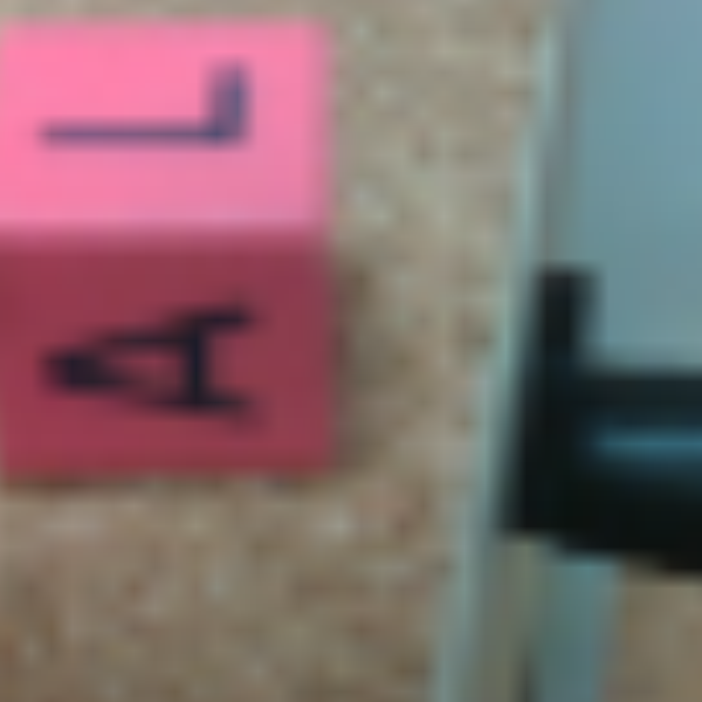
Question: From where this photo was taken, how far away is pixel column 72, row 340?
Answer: around 0.213 m

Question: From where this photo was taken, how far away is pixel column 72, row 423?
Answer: around 0.222 m

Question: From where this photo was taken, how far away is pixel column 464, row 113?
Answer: around 0.271 m

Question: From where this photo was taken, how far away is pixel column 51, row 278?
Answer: around 0.207 m

